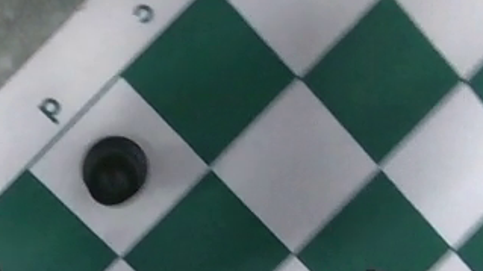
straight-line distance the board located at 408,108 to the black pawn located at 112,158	9.0cm.
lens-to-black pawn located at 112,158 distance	18.2cm.
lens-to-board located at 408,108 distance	19.8cm.
